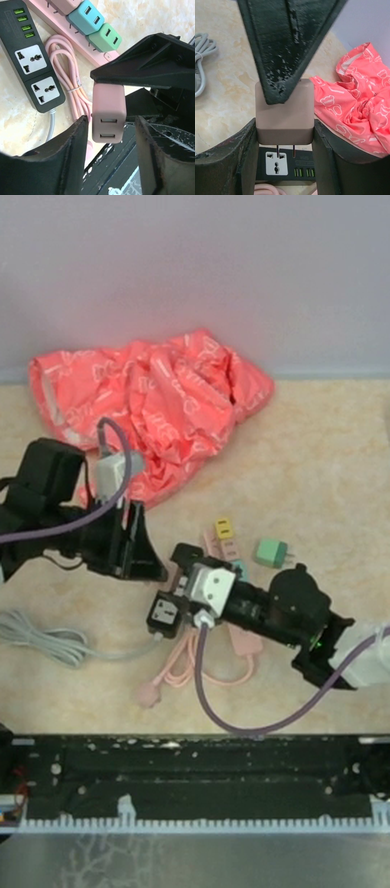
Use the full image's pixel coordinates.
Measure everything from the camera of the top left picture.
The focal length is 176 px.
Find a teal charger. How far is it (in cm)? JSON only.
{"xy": [85, 16], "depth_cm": 24.1}
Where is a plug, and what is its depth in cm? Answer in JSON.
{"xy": [108, 111], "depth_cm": 13.0}
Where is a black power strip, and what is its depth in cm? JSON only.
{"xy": [28, 57], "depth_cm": 24.6}
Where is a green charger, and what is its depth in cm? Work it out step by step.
Pixel: (105, 37)
Opposite edges: (97, 31), (115, 50)
Span in pixels = √((115 − 97)² + (50 − 31)²) = 26 px
Physical span ≈ 4.0 cm
Depth = focal length × physical span / span in pixels = 176 × 4.0 / 26 = 27.1 cm
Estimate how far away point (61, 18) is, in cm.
26.6
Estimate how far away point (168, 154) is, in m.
0.071
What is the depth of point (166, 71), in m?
0.143
